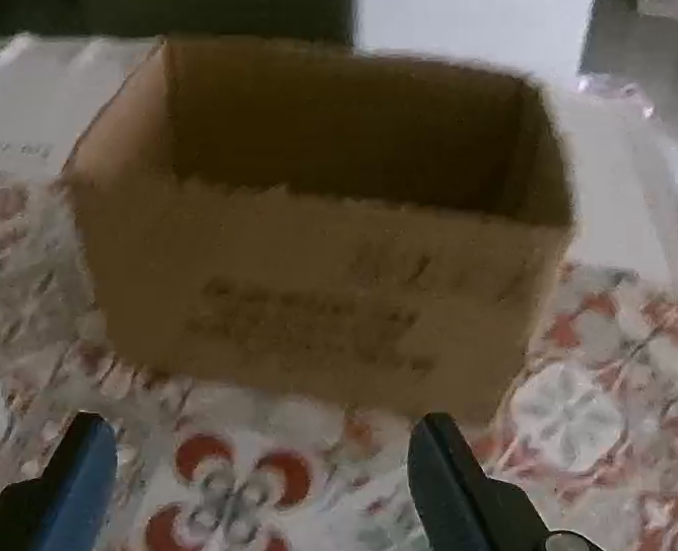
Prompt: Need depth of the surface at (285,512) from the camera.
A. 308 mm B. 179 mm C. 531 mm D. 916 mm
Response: A.

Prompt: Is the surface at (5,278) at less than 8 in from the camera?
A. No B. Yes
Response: A.

